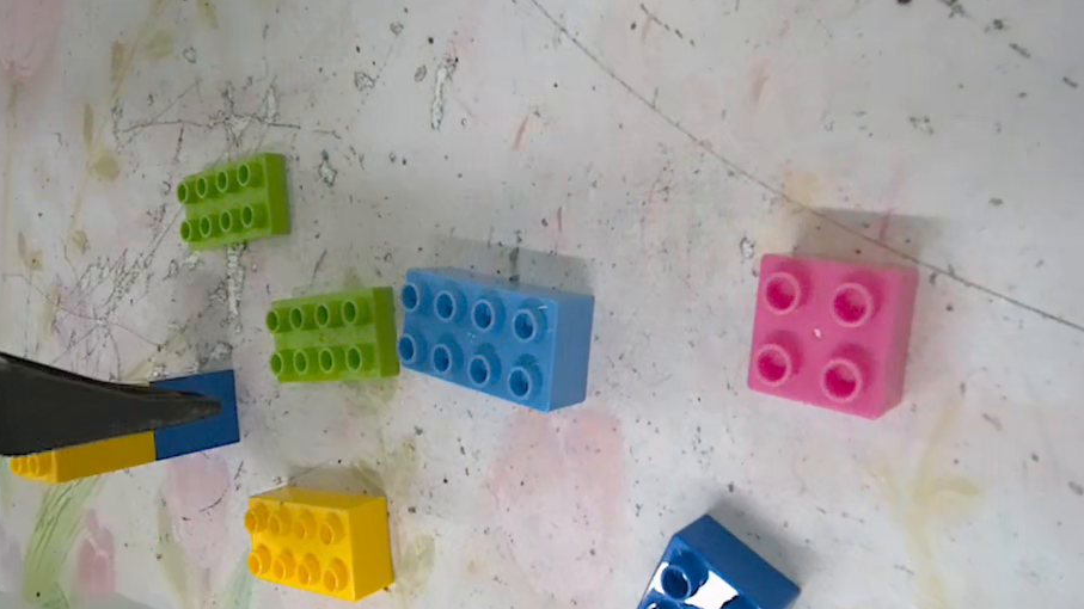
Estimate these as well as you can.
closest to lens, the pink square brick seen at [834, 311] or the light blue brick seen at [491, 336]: the pink square brick
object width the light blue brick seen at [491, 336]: 3.2 cm
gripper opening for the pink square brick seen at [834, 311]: 3.4 cm
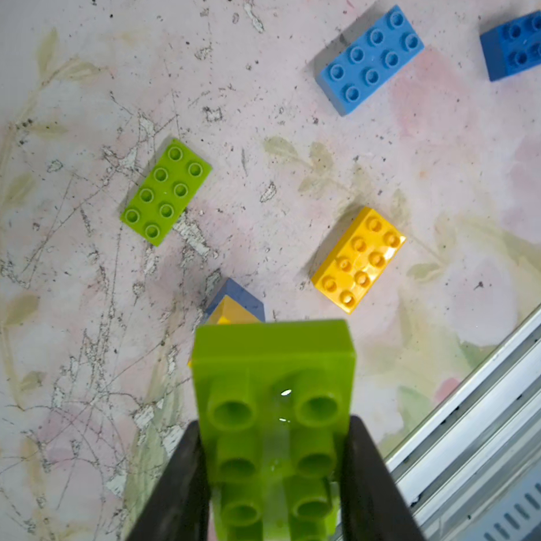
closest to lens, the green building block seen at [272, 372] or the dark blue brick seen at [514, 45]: the green building block
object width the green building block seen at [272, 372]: 3.0 cm
